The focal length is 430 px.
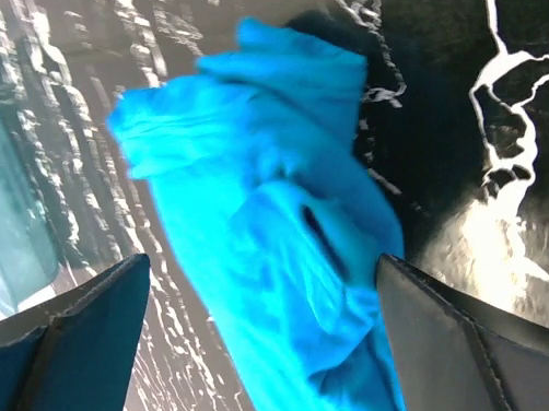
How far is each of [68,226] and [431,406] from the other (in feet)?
1.636

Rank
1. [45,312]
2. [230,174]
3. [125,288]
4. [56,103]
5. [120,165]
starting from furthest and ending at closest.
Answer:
[56,103] → [120,165] → [230,174] → [125,288] → [45,312]

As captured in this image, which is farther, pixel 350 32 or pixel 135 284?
pixel 350 32

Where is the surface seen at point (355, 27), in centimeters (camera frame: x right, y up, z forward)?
(3.2, 6.9, 16.7)

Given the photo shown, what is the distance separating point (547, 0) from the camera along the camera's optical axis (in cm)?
12.4

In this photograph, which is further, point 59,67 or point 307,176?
point 59,67

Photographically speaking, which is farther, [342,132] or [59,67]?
[59,67]

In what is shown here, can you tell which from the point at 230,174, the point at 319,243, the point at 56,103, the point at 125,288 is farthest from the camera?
the point at 56,103

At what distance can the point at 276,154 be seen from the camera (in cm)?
16.7

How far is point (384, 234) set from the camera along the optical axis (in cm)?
16.8

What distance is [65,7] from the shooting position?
0.317m

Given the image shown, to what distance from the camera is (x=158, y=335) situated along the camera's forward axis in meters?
0.441

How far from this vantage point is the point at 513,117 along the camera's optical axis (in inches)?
5.54

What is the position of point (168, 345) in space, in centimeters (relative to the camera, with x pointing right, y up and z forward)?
(-10.7, -14.3, 43.1)

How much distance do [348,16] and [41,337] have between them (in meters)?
0.151

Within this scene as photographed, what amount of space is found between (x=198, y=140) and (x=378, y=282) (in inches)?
3.76

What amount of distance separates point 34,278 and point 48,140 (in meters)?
0.224

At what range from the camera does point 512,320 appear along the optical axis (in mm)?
87

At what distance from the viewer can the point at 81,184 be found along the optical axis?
1.407ft

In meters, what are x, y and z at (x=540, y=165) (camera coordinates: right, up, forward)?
(0.087, 0.013, 0.140)

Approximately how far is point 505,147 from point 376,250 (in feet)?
0.187

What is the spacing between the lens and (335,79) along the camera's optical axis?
0.537 feet

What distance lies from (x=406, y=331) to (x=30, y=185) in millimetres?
573
